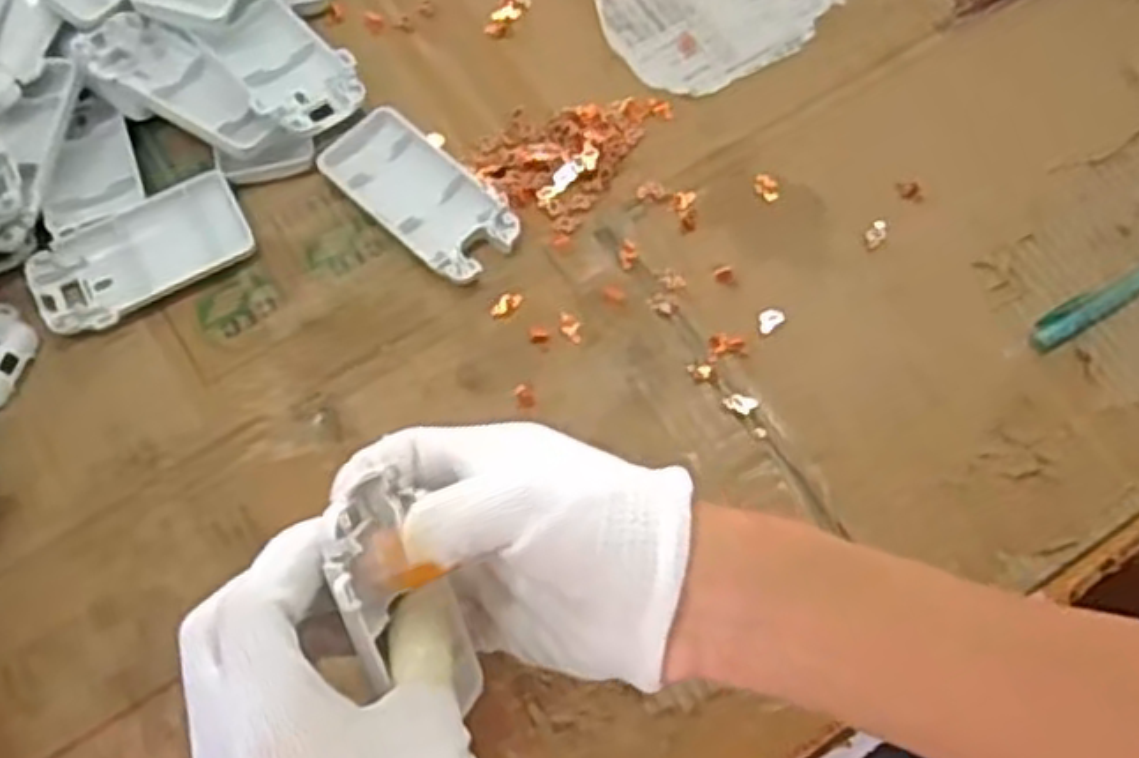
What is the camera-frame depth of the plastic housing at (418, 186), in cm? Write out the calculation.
Edges: (358, 121), (507, 251)
Physical size across the line of sight ≈ 9.1 cm
Size in pixels = √((507 − 358)² + (251 − 121)²) = 198 px
Focal length ≈ 1150 px
Depth = focal length × physical size ÷ size in pixels = 1150 × 9.1 ÷ 198 = 52.9 cm
